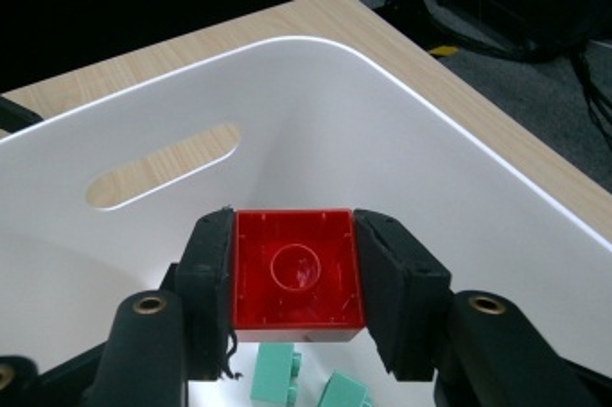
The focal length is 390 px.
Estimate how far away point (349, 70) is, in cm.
17.5
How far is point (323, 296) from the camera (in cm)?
9.5
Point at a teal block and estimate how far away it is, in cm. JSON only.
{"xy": [277, 364], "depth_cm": 21.0}
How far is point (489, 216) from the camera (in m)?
0.15
